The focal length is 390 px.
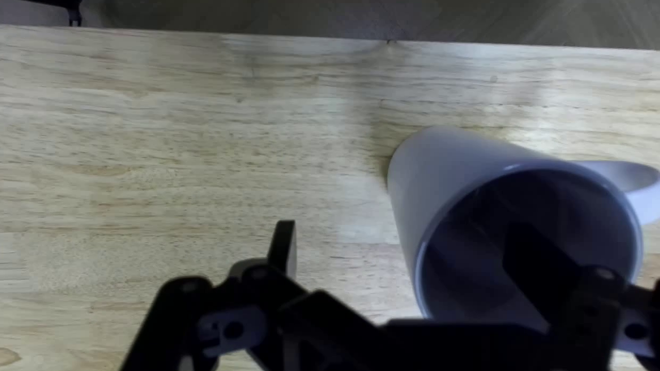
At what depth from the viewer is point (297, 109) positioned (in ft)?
0.837

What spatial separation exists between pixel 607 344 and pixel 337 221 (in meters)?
0.204

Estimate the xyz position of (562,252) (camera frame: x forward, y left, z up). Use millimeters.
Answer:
(129, -77, -22)

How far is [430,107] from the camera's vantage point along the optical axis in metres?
0.255

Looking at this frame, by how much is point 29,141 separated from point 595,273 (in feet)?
1.046

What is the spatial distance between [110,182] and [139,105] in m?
0.059

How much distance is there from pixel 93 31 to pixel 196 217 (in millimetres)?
133

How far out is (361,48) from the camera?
0.800 feet

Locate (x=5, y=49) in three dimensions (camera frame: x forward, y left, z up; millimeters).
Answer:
(244, 201, 84)

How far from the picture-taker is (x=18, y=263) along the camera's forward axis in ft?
0.946

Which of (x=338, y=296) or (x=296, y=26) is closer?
(x=338, y=296)

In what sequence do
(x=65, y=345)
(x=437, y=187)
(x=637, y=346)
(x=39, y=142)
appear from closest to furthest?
(x=637, y=346) < (x=437, y=187) < (x=39, y=142) < (x=65, y=345)

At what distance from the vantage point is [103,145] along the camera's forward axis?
0.859 feet

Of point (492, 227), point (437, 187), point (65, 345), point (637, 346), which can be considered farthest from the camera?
point (65, 345)

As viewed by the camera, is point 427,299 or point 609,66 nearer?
point 427,299

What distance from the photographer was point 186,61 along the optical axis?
0.807 feet

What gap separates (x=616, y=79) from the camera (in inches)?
9.80

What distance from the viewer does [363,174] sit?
26.8cm

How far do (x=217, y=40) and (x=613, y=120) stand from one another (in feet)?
0.852

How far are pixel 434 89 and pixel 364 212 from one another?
3.73 inches

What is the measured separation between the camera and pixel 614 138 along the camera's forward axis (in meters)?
0.260

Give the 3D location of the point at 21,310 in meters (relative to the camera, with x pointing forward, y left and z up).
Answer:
(0.301, 0.238, -0.096)

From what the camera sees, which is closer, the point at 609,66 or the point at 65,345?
the point at 609,66
